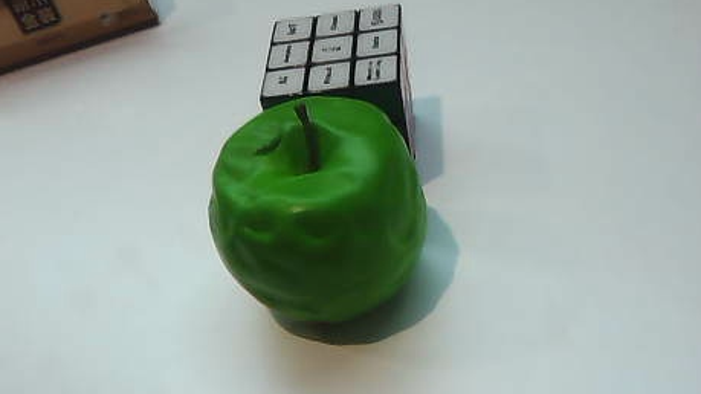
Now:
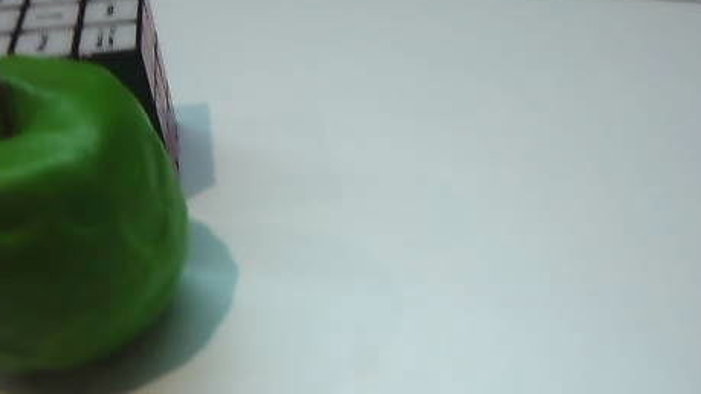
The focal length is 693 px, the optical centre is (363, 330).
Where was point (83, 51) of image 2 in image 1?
[357, 82]
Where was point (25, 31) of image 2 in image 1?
[314, 63]
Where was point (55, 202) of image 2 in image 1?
[347, 217]
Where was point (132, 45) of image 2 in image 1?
[393, 76]
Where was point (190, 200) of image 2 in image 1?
[425, 189]
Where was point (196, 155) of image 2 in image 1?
[429, 146]
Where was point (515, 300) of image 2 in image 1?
[691, 292]
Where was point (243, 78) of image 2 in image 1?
[471, 71]
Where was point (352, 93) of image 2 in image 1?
[566, 86]
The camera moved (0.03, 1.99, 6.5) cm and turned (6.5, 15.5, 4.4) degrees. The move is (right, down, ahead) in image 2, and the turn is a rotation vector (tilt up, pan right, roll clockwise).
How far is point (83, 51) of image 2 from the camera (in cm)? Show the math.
In image 1: (357, 82)
Lens distortion: small
Without the rotation = (357, 82) rotated by (-6.5, -15.5, -4.4) degrees = (151, 168)
Parallax in y = 168 − 51 = 117 px
Pixels from centre = 168 − 330 = -162 px
Depth = (focal length × move down − pixels from centre × move ahead) / parallax = (693 × 1.99 − (-162) × 6.5) / 117 = (1379.07 − (-1053)) / 117 = 2432.07 / 117 = 20.8 cm
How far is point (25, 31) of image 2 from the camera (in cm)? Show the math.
In image 1: (314, 63)
Lens distortion: small
Without the rotation = (314, 63) rotated by (-6.5, -15.5, -4.4) degrees = (104, 149)
Parallax in y = 149 − 31 = 118 px
Pixels from centre = 149 − 330 = -181 px
Depth = (focal length × move down − pixels from centre × move ahead) / parallax = (693 × 1.99 − (-181) × 6.5) / 118 = (1379.07 − (-1176.5)) / 118 = 2555.57 / 118 = 21.7 cm
